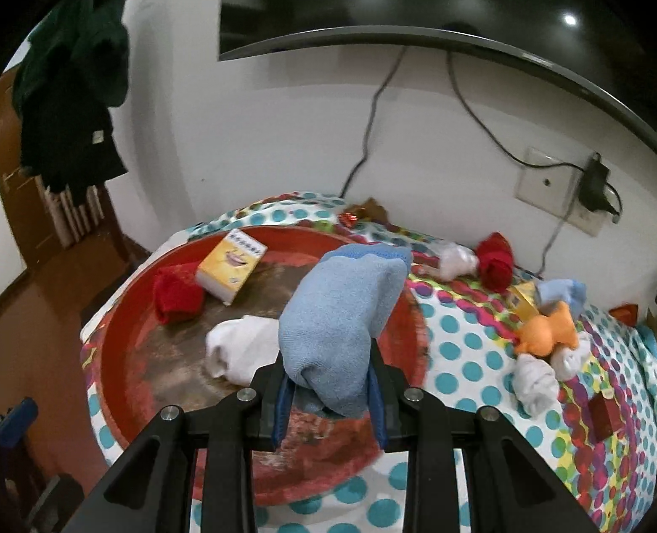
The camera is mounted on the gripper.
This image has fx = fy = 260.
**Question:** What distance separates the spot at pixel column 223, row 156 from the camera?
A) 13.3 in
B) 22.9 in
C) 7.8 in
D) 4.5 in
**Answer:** B) 22.9 in

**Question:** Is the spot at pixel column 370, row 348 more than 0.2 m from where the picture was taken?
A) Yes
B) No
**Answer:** B) No

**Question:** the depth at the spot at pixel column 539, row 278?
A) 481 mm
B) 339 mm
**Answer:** B) 339 mm

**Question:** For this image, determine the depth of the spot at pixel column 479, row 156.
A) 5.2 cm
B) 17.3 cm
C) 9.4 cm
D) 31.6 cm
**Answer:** D) 31.6 cm

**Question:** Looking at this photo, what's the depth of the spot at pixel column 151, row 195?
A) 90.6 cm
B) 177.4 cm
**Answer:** A) 90.6 cm

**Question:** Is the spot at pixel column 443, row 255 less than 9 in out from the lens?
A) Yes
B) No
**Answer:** B) No

